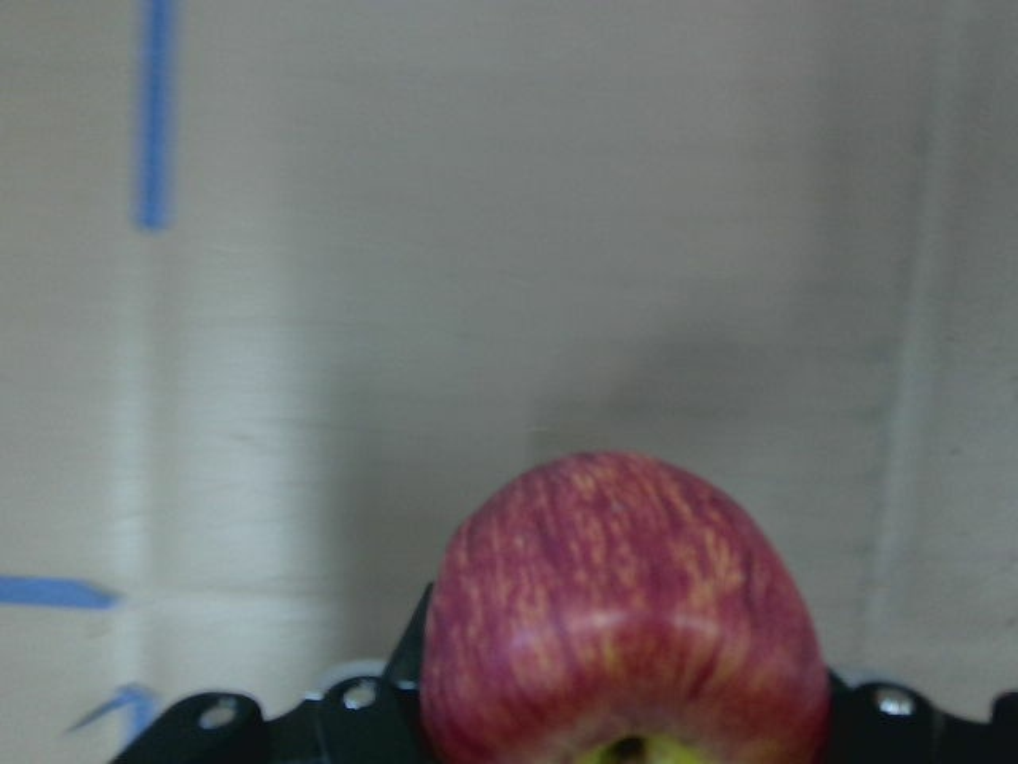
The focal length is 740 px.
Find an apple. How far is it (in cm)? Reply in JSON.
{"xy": [621, 619], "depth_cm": 10.0}
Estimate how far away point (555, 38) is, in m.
0.219
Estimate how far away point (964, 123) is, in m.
0.220
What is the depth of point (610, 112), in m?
0.223
